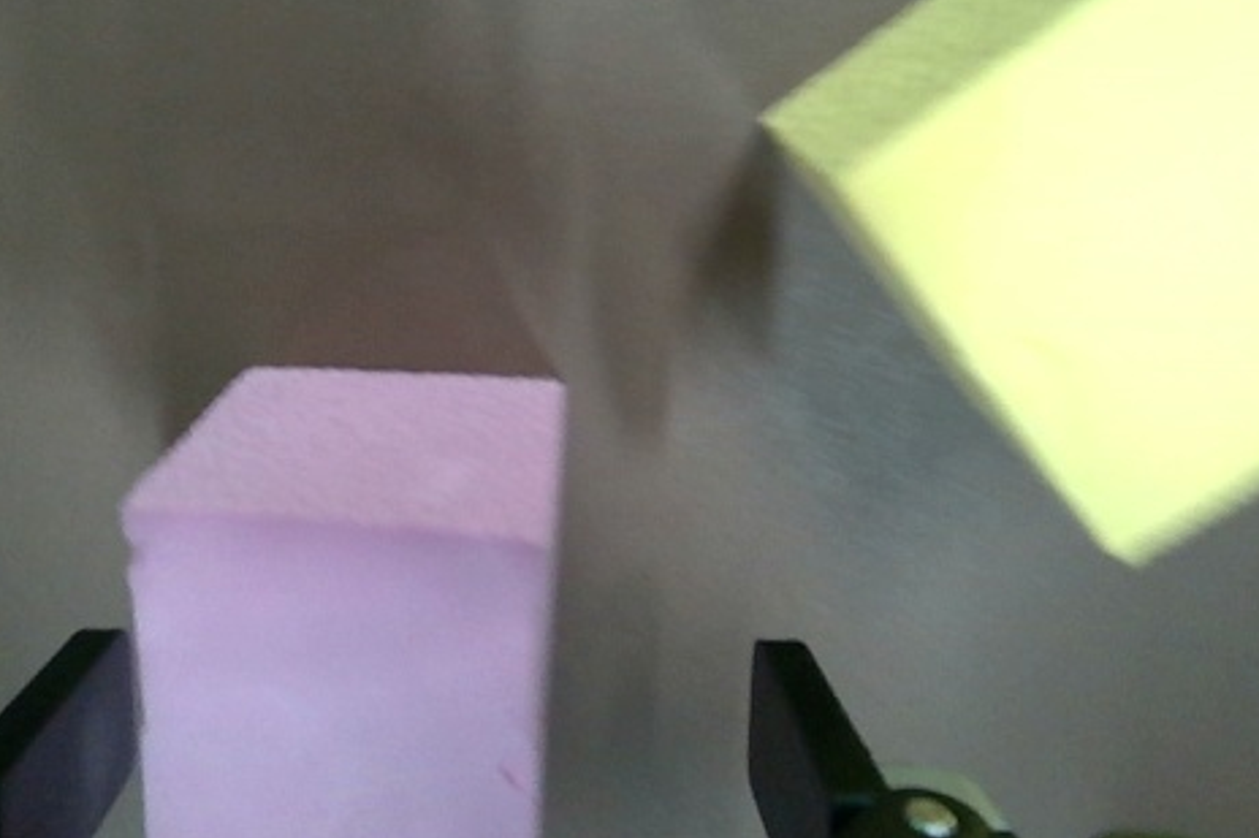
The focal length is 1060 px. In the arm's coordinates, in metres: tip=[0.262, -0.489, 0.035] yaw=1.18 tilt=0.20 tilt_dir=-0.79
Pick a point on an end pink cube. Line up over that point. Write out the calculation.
End pink cube: at (345, 676)
Going straight down, the gripper lands at: (444, 693)
Offset right in the image ≈ -0.009 m
Offset up in the image ≈ 0.018 m
Image right, in the arm's axes = (cos(yaw), sin(yaw)) = (cos(1.18), sin(1.18)) = (0.381, 0.925)
Image up, in the arm's axes = (-sin(yaw), cos(yaw)) = (-0.925, 0.381)
Move = offset right × image right + offset up × image up = -0.009 × (0.381, 0.925) + 0.018 × (-0.925, 0.381) = (-0.020, -0.001) m
Target = tip + move = (0.262, -0.489) + (-0.020, -0.001) = (0.242, -0.490) m
Distance to move = √((-0.020)² + (-0.001)²) = 0.02002 m
Lined up to begin with (within 0.02 m)? 0.02002 ≥ 0.02, so no
